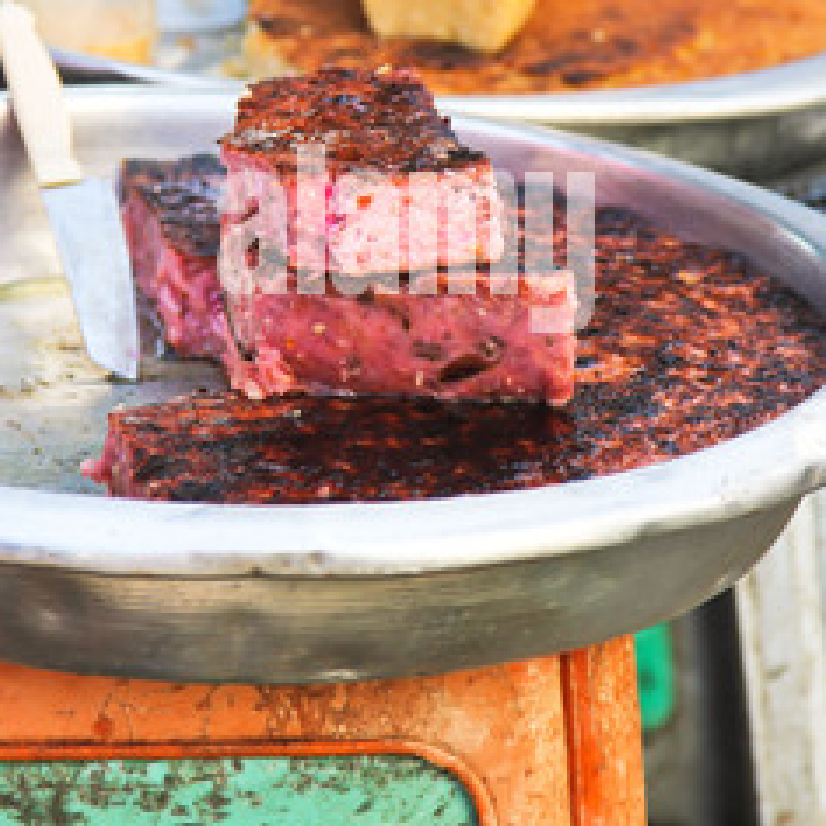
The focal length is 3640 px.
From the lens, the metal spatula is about 1.3m away.
